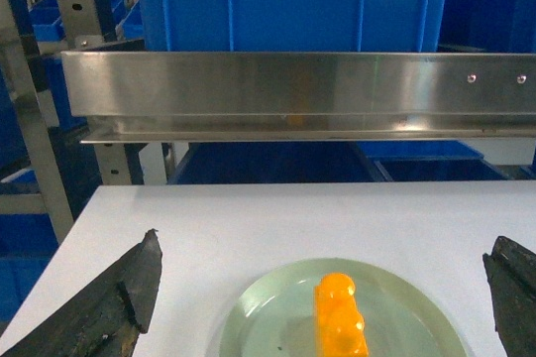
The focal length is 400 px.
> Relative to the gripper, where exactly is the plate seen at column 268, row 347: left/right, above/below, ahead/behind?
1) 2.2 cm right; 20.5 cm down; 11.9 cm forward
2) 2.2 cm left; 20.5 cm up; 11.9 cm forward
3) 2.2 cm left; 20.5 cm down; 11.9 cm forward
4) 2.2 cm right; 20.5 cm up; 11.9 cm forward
3)
